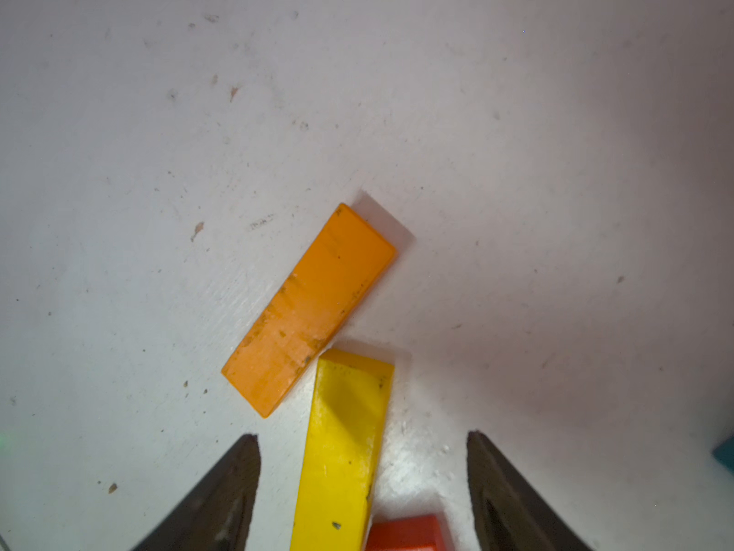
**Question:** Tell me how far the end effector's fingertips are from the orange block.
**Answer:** roughly 54 millimeters

